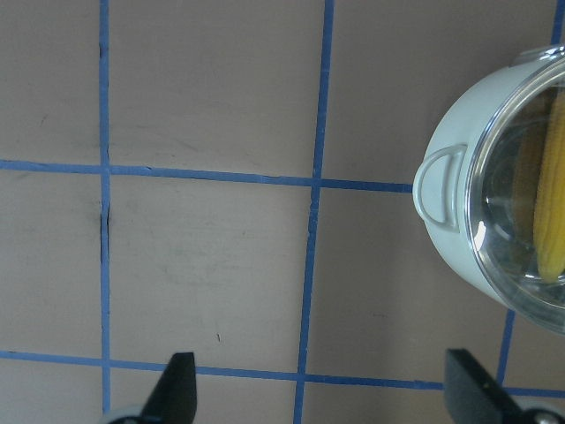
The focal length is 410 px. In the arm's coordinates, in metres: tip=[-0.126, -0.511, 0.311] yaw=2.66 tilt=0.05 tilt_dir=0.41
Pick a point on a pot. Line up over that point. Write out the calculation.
Pot: at (478, 176)
Going straight down, the gripper lands at: (304, 224)
Error right in the picture: about 0.134 m
Error up in the picture: about 0.061 m
Picture right, in the arm's axes = (cos(yaw), sin(yaw)) = (cos(2.66), sin(2.66)) = (-0.886, 0.463)
Picture up, in the arm's axes = (-sin(yaw), cos(yaw)) = (-0.463, -0.886)
Move = error right * picture right + error up * picture up = 0.134 * (-0.886, 0.463) + 0.061 * (-0.463, -0.886) = (-0.147, 0.008) m
Goal = tip + move = (-0.126, -0.511) + (-0.147, 0.008) = (-0.273, -0.503) m
Distance to move = sqrt((-0.147)^2 + 0.008^2) = 0.147 m
Lined up to begin with (within 0.02 m)? 0.147 >= 0.02, so no
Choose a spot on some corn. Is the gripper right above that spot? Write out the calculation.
Corn: at (550, 200)
Going straight down, the gripper lands at: (304, 224)
Error right in the picture: about 0.227 m
Error up in the picture: about 0.034 m
Picture right, in the arm's axes = (cos(yaw), sin(yaw)) = (cos(2.66), sin(2.66)) = (-0.886, 0.463)
Picture up, in the arm's axes = (-sin(yaw), cos(yaw)) = (-0.463, -0.886)
Move = error right * picture right + error up * picture up = 0.227 * (-0.886, 0.463) + 0.034 * (-0.463, -0.886) = (-0.217, 0.075) m
Goal = tip + move = (-0.126, -0.511) + (-0.217, 0.075) = (-0.343, -0.436) m
Distance to move = sqrt((-0.217)^2 + 0.075^2) = 0.230 m
Lined up (within 0.02 m)? 0.230 >= 0.02, so no
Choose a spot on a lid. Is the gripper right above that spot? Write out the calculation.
Lid: at (507, 193)
Going straight down, the gripper lands at: (304, 224)
Error right in the picture: about 0.210 m
Error up in the picture: about 0.036 m
Picture right, in the arm's axes = (cos(yaw), sin(yaw)) = (cos(2.66), sin(2.66)) = (-0.886, 0.463)
Picture up, in the arm's axes = (-sin(yaw), cos(yaw)) = (-0.463, -0.886)
Move = error right * picture right + error up * picture up = 0.210 * (-0.886, 0.463) + 0.036 * (-0.463, -0.886) = (-0.203, 0.065) m
Goal = tip + move = (-0.126, -0.511) + (-0.203, 0.065) = (-0.329, -0.446) m
Distance to move = sqrt((-0.203)^2 + 0.065^2) = 0.213 m
Lined up (within 0.02 m)? 0.213 >= 0.02, so no
